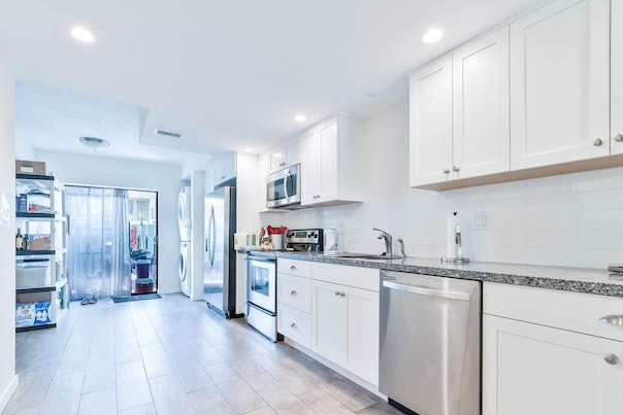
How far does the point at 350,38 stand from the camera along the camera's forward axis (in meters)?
1.87

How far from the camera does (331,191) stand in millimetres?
2987

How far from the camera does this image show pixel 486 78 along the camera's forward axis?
180cm

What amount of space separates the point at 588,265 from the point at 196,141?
3838 mm

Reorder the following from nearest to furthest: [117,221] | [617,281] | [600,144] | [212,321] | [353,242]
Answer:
1. [617,281]
2. [600,144]
3. [353,242]
4. [212,321]
5. [117,221]

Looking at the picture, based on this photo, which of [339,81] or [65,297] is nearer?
[339,81]

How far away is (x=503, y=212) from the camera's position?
2014mm

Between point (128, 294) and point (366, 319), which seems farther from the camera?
point (128, 294)

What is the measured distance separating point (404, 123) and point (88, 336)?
3942 millimetres

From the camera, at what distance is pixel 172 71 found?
2.23m

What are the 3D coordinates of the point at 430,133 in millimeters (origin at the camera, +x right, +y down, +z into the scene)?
(787, -492, 2102)

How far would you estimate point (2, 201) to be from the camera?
1945mm

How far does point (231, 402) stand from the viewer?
2054 millimetres

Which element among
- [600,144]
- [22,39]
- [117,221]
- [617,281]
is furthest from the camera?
[117,221]

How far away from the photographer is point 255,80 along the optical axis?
7.81 feet

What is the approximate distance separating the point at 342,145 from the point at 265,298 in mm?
1812

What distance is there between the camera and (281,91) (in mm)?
2547

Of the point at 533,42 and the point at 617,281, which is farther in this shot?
the point at 533,42

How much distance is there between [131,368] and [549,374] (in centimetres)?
284

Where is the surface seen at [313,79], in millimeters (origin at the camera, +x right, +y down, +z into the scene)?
(10, -958, 2359)

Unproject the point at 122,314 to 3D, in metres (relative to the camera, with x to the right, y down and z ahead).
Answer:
(-2.63, 1.49, 4.30)

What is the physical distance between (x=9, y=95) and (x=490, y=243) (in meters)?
3.42

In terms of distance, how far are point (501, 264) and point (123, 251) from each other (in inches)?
233
